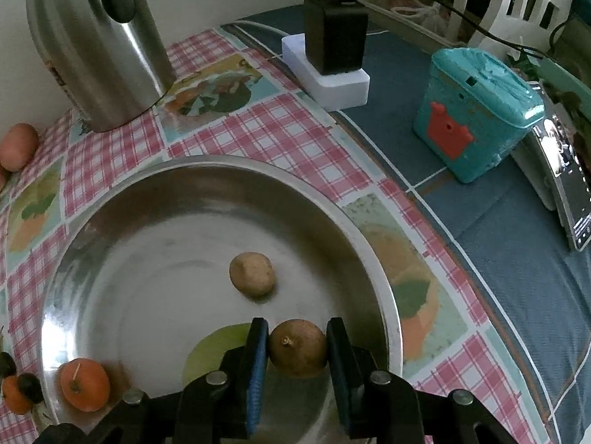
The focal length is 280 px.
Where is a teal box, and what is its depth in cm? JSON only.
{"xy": [471, 113], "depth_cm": 13.3}
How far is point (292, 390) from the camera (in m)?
0.139
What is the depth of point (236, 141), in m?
0.203
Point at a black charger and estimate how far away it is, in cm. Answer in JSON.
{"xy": [332, 50], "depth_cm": 16.7}
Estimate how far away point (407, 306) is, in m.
0.153
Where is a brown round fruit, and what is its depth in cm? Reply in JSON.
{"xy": [298, 351], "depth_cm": 10.4}
